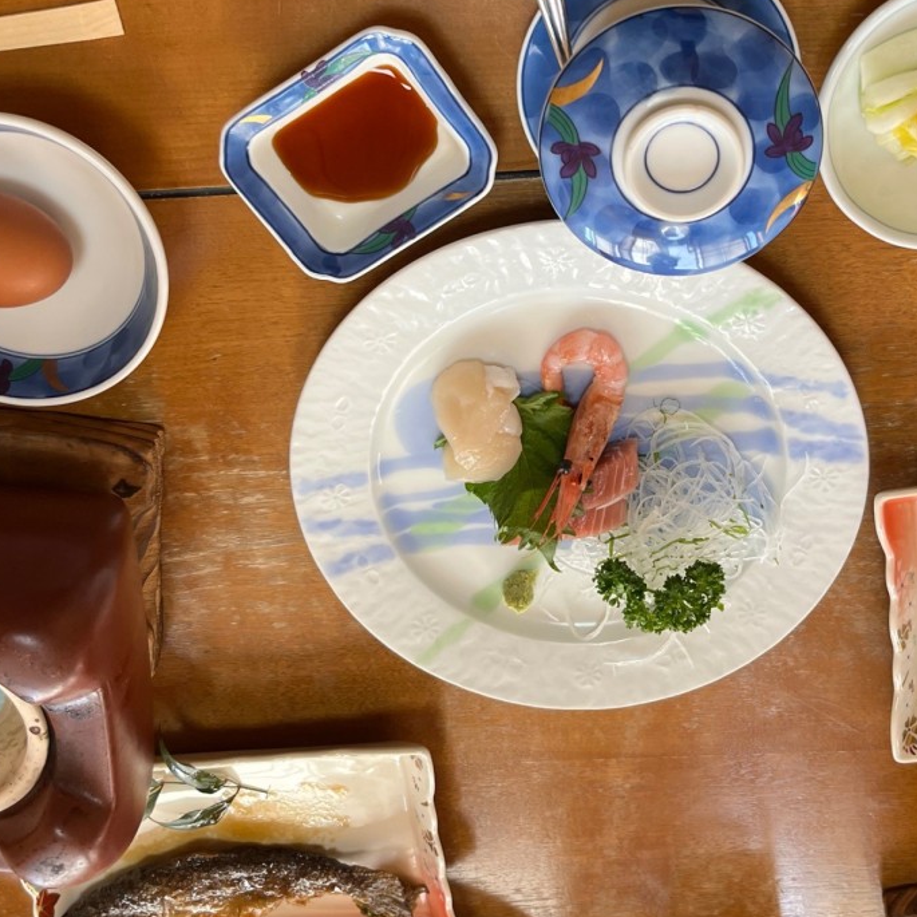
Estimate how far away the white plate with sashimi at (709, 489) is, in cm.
60.4
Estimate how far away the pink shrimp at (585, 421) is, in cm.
59.9
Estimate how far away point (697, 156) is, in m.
0.50
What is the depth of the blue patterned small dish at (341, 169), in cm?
57.1
